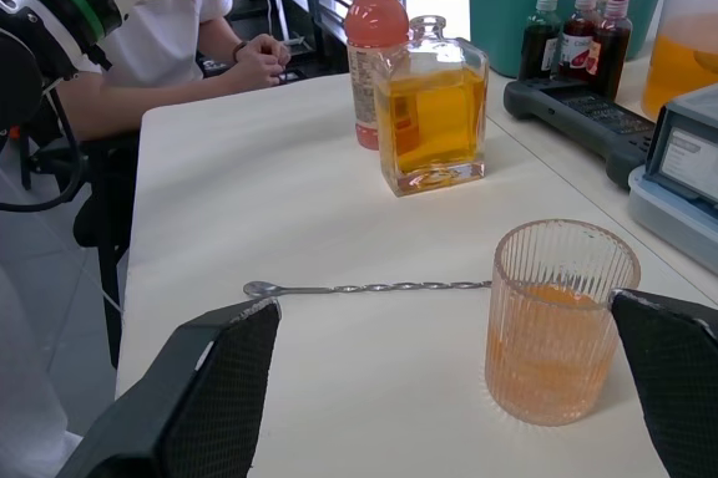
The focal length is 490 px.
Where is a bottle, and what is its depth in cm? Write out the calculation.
Location: (544, 25)
Edges: (525, 29), (558, 34)
Size in pixels = √((558 − 525)² + (34 − 29)²) = 33 px
True size ≈ 3.8 cm
Depth = focal length × true size ÷ size in pixels = 490 × 3.8 ÷ 33 = 56.4 cm
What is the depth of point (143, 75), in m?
0.966
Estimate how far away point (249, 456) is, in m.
0.084
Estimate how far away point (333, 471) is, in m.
0.253
